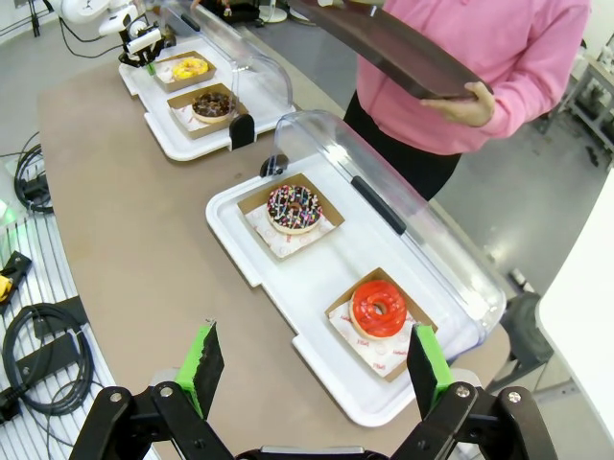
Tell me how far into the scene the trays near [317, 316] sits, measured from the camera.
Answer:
20.7 in.
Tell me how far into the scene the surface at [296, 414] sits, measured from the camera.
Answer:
17.7 in.
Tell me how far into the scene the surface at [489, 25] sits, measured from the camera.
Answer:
18.8 in.
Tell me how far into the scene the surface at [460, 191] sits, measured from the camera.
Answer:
84.3 in.
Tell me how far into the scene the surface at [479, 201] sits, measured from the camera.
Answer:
83.7 in.
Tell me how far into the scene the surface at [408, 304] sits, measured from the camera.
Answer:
21.4 in.
